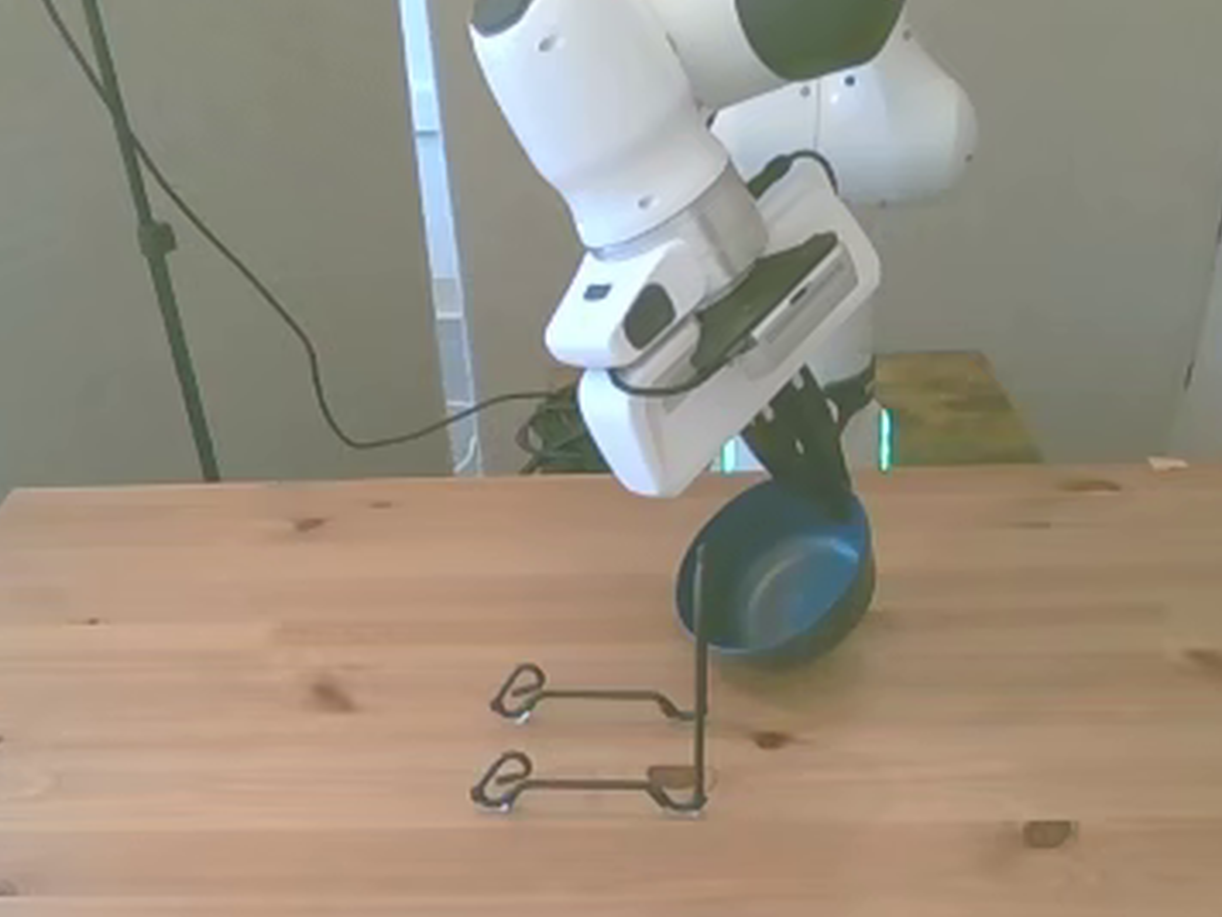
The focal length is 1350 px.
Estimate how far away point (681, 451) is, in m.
0.714
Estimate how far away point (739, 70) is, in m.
0.674
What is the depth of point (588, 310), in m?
0.685
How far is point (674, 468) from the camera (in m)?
0.713
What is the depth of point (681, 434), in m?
0.713
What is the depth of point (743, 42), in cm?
65.8
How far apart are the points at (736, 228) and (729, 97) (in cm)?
7.6
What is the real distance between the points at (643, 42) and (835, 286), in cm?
18.5
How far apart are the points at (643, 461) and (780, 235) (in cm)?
14.8
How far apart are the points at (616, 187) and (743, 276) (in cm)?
8.8
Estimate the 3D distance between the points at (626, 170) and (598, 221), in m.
0.031
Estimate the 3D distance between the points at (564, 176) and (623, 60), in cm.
6.2
